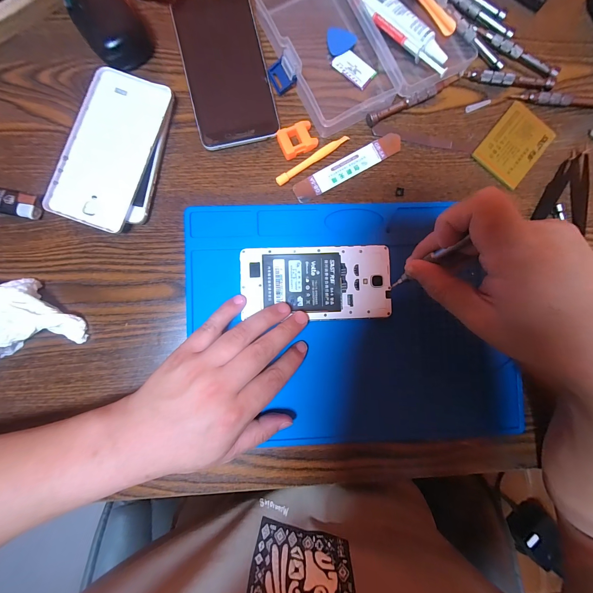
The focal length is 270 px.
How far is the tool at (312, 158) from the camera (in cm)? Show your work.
Opposite edges: (276, 183), (347, 136)
Actual span across the line of sight ~ 8.3 cm
Apparent span = sqrt((347 - 276)**2 + (183 - 136)**2) = 85 px
Depth = focal length * actual span / apparent span = 270 * 8.3 / 85 = 26.4 cm
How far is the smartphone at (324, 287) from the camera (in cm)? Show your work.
Opposite edges: (240, 285), (390, 282)
Actual span across the line of sight ~ 14.2 cm
Apparent span = sqrt((390 - 240)**2 + (285 - 282)**2) = 150 px
Depth = focal length * actual span / apparent span = 270 * 14.2 / 150 = 25.6 cm
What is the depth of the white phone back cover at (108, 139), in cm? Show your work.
Opposite edges: (138, 77), (89, 226)
Actual span across the line of sight ~ 14.7 cm
Apparent span = sqrt((138 - 89)**2 + (226 - 77)**2) = 157 px
Depth = focal length * actual span / apparent span = 270 * 14.7 / 157 = 25.3 cm
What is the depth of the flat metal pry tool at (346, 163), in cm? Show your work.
Opposite edges: (295, 196), (400, 138)
Actual span across the line of sight ~ 11.8 cm
Apparent span = sqrt((400 - 295)**2 + (196 - 138)**2) = 120 px
Depth = focal length * actual span / apparent span = 270 * 11.8 / 120 = 26.6 cm
